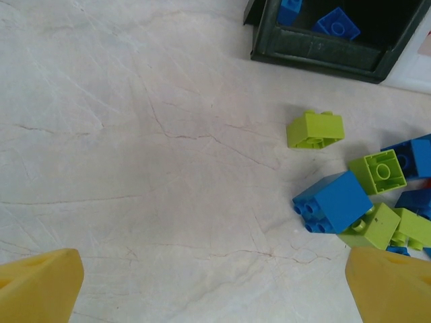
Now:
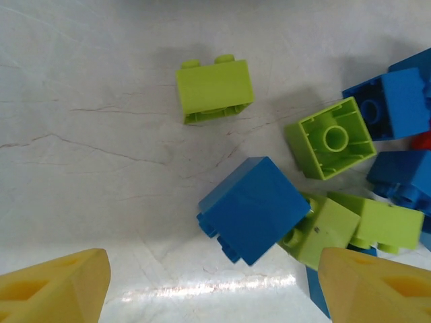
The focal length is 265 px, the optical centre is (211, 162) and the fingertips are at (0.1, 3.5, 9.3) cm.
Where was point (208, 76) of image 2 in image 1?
[321, 119]
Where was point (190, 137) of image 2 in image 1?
[291, 156]
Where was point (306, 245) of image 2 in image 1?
[369, 229]
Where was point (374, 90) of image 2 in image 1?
[404, 149]
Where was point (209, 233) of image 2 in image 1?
[305, 214]
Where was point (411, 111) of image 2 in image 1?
[427, 162]
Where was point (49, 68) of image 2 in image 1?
[216, 98]
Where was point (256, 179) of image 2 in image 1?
[343, 181]
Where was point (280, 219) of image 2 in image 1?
[355, 208]
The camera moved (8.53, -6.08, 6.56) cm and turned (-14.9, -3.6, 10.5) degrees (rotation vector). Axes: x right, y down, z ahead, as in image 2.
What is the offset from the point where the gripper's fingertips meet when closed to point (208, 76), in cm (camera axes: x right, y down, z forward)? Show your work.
Same point in image 1: (321, 119)
Lens distortion: small
Without the rotation = (321, 119) rotated by (14.9, 3.6, -10.5) degrees = (335, 17)
Shift in x = 335 - 208 = 127 px
Pixels from centre = 335 - 211 = 124 px
Depth = (focal length × move right - pixels from centre × move ahead) / shift = (265 × 8.53 - 124 × 6.56) / 127 = (2260.45 - 813.44) / 127 = 1447.01 / 127 = 11.4 cm
Right of the camera = (x - centre x) × depth / focal length = (208 - 211) × 11.4 / 265 = -0.1 cm
Down from the camera = (y - centre y) × depth / focal length = (76 - 162) × 11.4 / 265 = -3.7 cm
Offset = (right, down, depth) - fingertips = (-0.1, -3.7, 11.4) - (0.1, 3.5, 9.3) = (-0.2, -7.2, 2.1) cm
Is that point where the fingertips would close? no
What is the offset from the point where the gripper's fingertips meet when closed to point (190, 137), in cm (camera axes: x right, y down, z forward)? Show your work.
Same point in image 1: (291, 156)
Lens distortion: small
Without the rotation = (291, 156) rotated by (14.9, 3.6, -10.5) degrees = (305, 67)
Shift in x = 305 - 190 = 115 px
Pixels from centre = 305 - 211 = 94 px
Depth = (focal length × move right - pixels from centre × move ahead) / shift = (265 × 8.53 - 94 × 6.56) / 115 = (2260.45 - 616.64) / 115 = 1643.81 / 115 = 14.3 cm
Right of the camera = (x - centre x) × depth / focal length = (190 - 211) × 14.3 / 265 = -1.1 cm
Down from the camera = (y - centre y) × depth / focal length = (137 - 162) × 14.3 / 265 = -1.3 cm
Offset = (right, down, depth) - fingertips = (-1.1, -1.3, 14.3) - (0.1, 3.5, 9.3) = (-1.2, -4.8, 5.0) cm
Is that point where the fingertips would close? no
